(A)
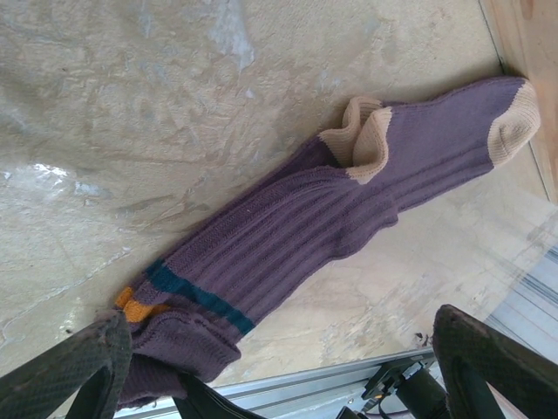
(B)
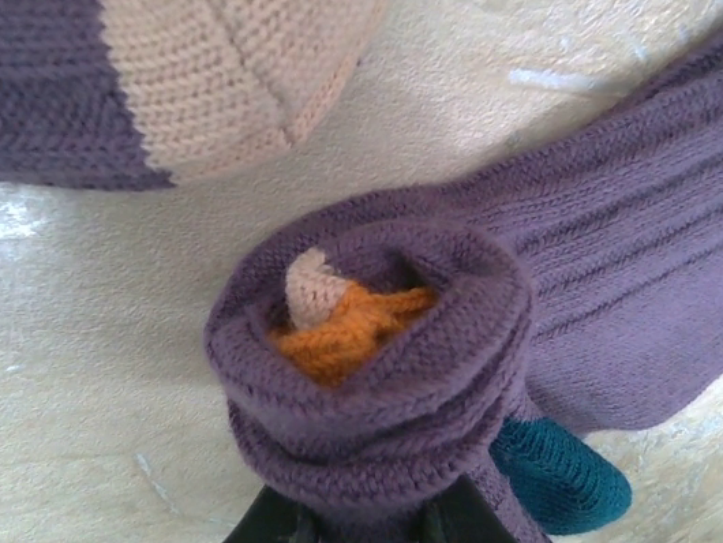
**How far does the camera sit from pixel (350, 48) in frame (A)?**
~152 mm

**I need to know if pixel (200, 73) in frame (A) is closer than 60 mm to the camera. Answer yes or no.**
no

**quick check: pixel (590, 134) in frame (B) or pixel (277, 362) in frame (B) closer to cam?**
pixel (277, 362) in frame (B)

